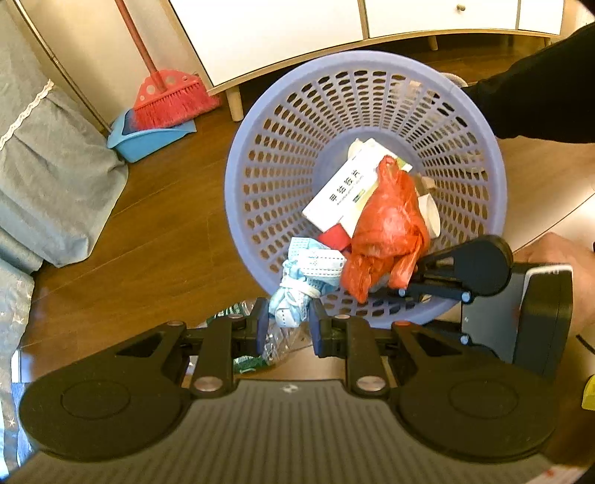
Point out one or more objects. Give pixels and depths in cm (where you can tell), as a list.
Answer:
- blue dustpan [148, 135]: 64.4 cm
- white medicine box [342, 194]
- red broom [171, 99]: 64.6 cm
- white cabinet [297, 33]: 47.3 cm
- orange plastic bag [386, 227]: 23.4 cm
- lilac plastic basket [238, 185]: 25.6 cm

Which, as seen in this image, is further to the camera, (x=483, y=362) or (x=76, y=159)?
(x=76, y=159)

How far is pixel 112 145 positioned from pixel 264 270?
66.0 centimetres

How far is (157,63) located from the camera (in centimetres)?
60.1

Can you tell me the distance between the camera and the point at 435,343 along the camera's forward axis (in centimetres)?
7.7

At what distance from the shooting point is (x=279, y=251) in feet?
0.951

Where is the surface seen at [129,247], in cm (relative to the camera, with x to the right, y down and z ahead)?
(-37.6, 2.0, 54.6)

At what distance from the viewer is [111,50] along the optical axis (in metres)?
0.511

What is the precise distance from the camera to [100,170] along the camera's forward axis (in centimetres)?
57.9

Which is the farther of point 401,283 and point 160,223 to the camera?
point 160,223

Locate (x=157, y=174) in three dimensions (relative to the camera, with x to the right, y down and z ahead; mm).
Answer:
(-364, -170, 650)

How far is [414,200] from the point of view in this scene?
0.245m

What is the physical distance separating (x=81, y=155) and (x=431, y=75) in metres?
0.740

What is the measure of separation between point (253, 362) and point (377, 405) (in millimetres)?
346

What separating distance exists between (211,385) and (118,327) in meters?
0.531

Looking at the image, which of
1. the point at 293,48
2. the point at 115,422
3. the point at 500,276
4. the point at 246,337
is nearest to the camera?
the point at 115,422

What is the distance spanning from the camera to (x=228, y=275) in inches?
17.70

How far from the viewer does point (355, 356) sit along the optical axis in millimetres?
72
